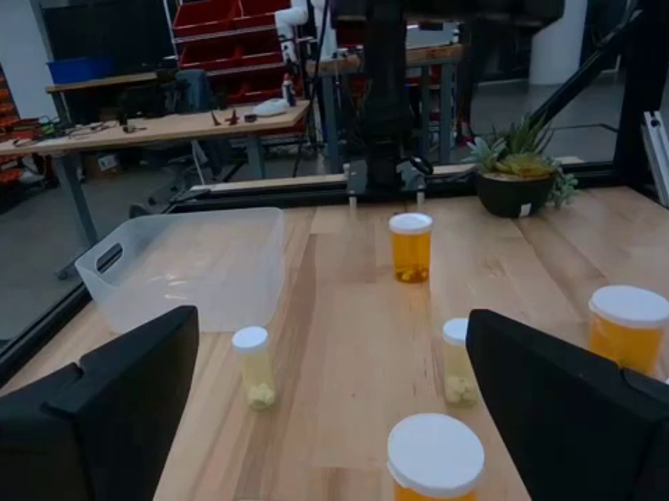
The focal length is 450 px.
Q1. So which is further, the point at 197,430 or the point at 368,180?
A1. point at 368,180

Q2. Give me the depth of the point at 637,82. Measure in centimetres.
A2. 65.4

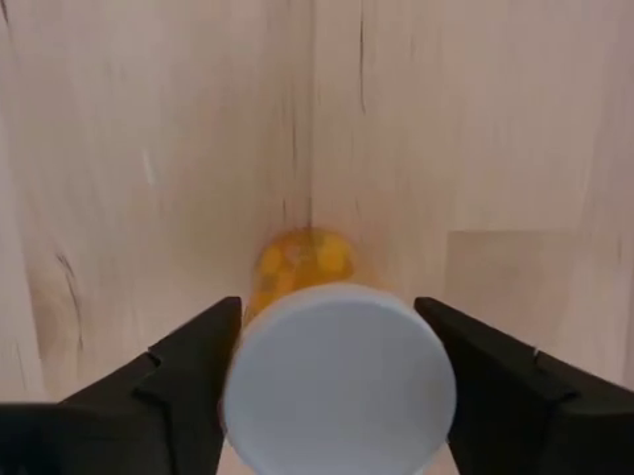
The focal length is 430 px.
Q3. Give me the depth of the point at 205,383. Measure in centimetres.
A3. 7.3

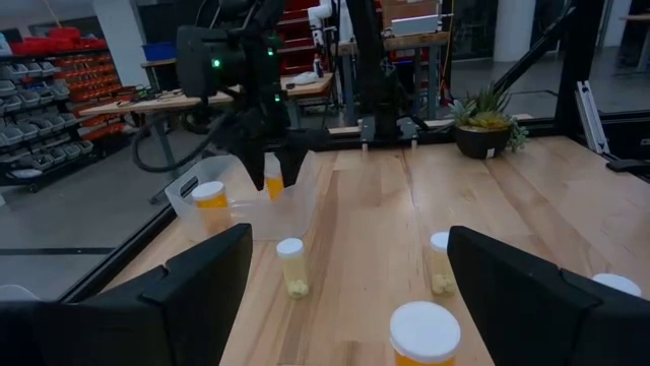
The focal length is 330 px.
Q4. Give me the depth of the point at 207,220. Measure in centimetres.
A4. 45.6

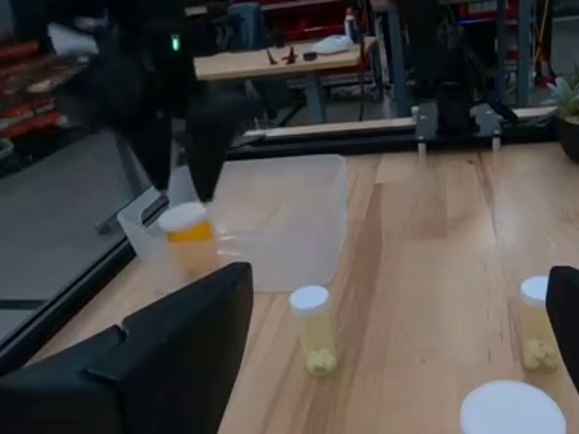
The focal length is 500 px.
Q5. Give me the depth of the point at 75,281. Measure in centimetres.
A5. 52.3

